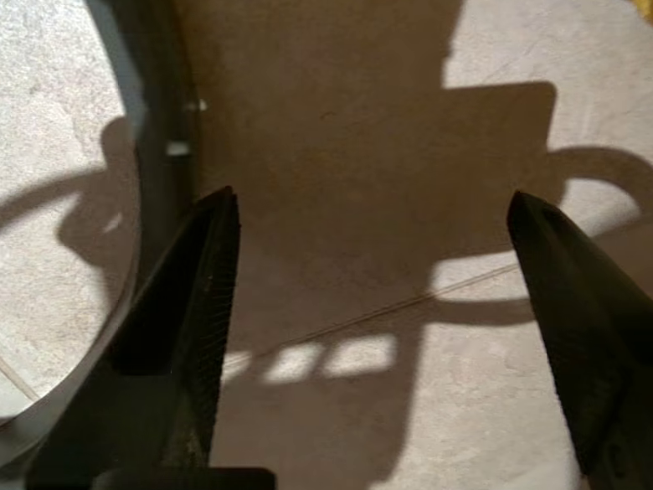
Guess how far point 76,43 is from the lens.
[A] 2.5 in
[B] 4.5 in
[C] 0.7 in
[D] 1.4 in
B

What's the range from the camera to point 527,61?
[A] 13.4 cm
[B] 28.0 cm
A

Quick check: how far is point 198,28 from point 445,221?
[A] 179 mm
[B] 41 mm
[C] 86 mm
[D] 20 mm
C

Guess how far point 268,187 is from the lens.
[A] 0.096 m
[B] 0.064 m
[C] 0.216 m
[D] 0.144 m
D

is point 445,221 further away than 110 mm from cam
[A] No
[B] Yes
B

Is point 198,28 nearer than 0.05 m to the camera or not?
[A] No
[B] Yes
A

